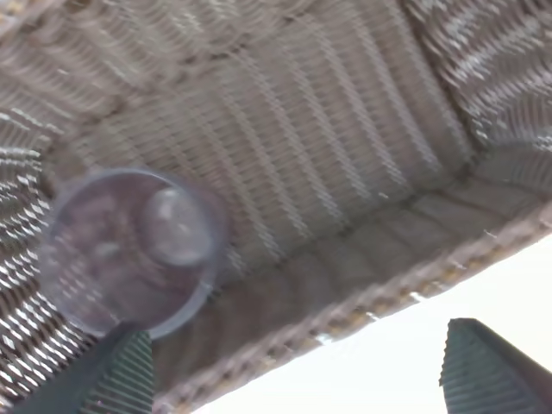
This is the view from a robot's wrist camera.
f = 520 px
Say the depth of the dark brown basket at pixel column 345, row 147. About 30.3 cm.
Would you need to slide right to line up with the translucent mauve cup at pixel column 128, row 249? No.
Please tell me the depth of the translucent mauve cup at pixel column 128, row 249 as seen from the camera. About 30.0 cm.
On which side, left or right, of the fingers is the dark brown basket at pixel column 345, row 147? Right.
